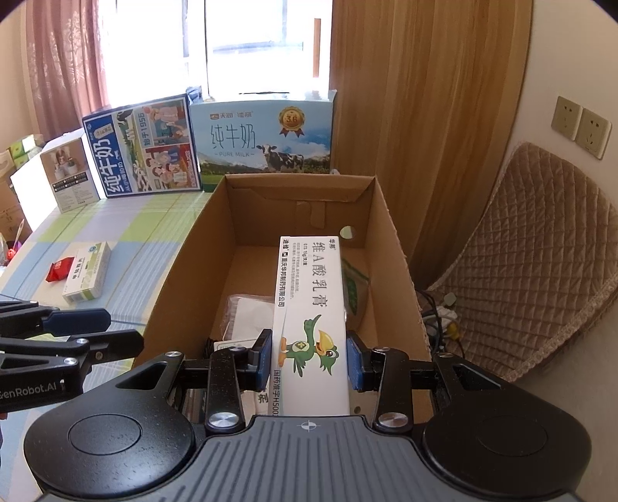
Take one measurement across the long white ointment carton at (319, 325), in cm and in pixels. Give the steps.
Real span: about 3.4 cm
Edges: (273, 327), (345, 325)
Apparent span = sqrt((345 - 273)^2 + (327 - 325)^2) = 72 px
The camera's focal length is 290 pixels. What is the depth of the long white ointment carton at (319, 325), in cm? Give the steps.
Depth = focal length * real span / apparent span = 290 * 3.4 / 72 = 13.7 cm
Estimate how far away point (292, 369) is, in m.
0.120
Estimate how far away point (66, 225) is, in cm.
51.1
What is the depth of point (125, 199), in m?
0.583
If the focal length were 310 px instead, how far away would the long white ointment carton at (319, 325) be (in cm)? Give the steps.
Depth = focal length * real span / apparent span = 310 * 3.4 / 72 = 14.6 cm
